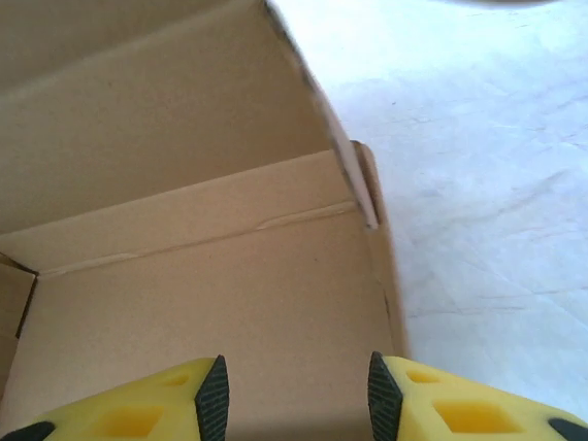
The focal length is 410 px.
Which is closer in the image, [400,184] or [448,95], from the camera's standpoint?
[400,184]

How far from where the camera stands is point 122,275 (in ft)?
0.97

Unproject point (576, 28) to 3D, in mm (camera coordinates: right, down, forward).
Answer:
(191, -130, 275)

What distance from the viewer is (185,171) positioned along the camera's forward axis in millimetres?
221

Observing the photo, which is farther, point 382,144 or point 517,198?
point 382,144

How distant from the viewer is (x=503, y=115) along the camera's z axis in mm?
260

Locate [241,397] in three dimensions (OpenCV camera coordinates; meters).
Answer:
(-0.029, 0.099, 0.224)

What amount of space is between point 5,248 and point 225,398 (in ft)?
0.88

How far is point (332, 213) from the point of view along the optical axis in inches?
10.39

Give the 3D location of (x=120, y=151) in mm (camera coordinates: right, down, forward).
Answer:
(-85, -33, 197)

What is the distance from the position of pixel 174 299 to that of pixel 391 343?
144 mm

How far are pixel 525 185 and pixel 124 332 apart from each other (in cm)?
26.8

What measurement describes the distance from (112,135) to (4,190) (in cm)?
8.4

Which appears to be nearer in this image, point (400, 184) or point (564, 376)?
point (564, 376)

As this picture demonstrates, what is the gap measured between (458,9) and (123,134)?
279mm

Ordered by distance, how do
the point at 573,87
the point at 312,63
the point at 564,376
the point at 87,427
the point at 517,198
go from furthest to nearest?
the point at 312,63 > the point at 573,87 > the point at 517,198 > the point at 564,376 > the point at 87,427

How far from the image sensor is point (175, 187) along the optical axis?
9.31 inches

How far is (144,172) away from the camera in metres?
0.22

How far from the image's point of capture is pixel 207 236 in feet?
0.92

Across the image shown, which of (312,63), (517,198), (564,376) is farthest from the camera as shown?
(312,63)

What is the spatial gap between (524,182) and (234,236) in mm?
184

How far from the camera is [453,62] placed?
29.5 centimetres

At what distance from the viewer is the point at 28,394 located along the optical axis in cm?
27.0
